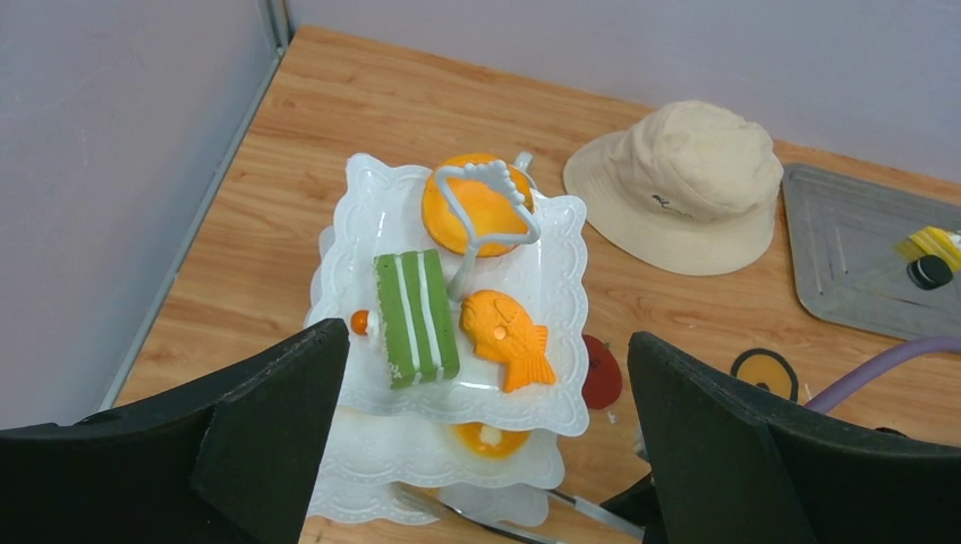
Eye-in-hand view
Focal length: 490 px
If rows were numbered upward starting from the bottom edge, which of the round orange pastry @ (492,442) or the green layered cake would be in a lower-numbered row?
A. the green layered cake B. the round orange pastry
B
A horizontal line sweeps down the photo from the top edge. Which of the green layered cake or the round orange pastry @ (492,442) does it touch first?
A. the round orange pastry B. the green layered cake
B
